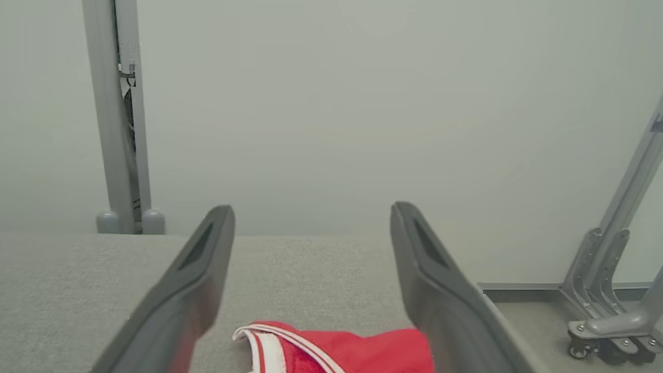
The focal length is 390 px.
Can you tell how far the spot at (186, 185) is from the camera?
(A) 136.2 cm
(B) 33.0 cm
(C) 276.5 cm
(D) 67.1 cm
(D)
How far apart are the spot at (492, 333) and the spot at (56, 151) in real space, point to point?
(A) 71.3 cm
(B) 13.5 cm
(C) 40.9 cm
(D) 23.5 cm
(A)
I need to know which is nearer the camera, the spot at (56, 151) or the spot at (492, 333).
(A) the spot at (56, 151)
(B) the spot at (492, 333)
(B)
